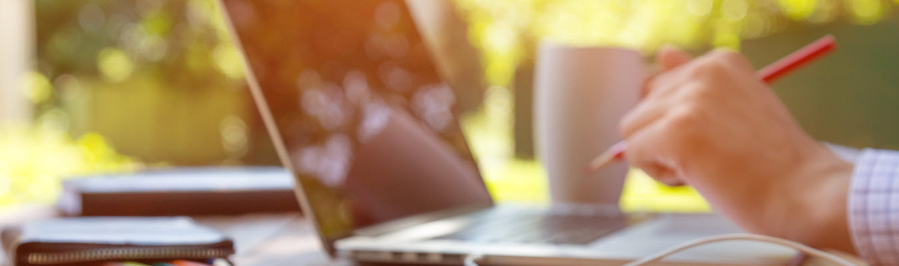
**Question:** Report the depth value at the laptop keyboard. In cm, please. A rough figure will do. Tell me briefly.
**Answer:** Depth: 71 centimetres.

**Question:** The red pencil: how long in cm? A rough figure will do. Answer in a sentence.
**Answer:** It's about 18 centimetres long.

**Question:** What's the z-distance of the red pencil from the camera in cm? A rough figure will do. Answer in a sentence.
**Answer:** That's 76 centimetres.

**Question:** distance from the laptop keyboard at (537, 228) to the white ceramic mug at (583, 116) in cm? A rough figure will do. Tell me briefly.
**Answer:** Looks like 17 centimetres.

